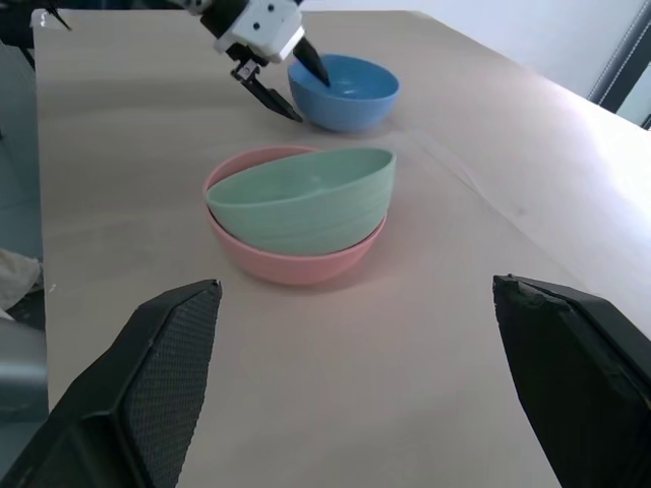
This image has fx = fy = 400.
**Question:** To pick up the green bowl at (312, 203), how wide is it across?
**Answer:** 4.7 in

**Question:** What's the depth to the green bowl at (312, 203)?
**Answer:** 9.5 in

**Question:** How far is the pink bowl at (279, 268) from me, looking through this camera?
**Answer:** 10.6 in

